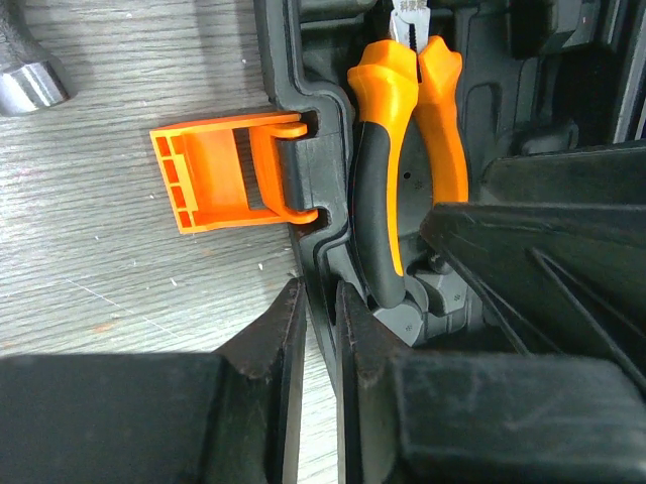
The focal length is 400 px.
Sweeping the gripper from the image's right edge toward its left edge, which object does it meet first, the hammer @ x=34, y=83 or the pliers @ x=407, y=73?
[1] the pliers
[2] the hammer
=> [1] the pliers
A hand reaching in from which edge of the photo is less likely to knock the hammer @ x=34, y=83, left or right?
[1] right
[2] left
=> [1] right
